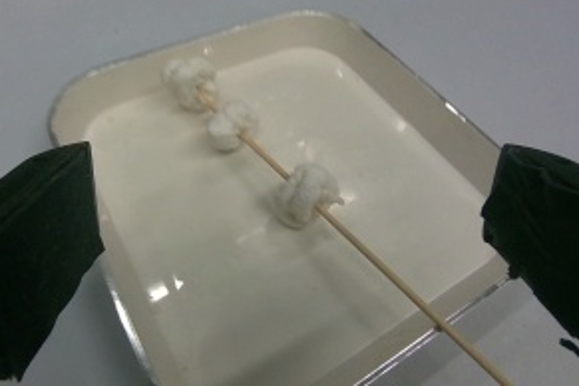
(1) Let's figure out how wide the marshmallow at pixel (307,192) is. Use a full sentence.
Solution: The marshmallow at pixel (307,192) is approximately 25 millimetres in width.
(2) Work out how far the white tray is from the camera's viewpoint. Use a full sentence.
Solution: In camera coordinates, the white tray has a depth of 140 millimetres.
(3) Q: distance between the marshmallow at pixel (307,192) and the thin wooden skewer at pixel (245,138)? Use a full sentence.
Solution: Measured point to point, the marshmallow at pixel (307,192) and the thin wooden skewer at pixel (245,138) are 37 millimetres apart.
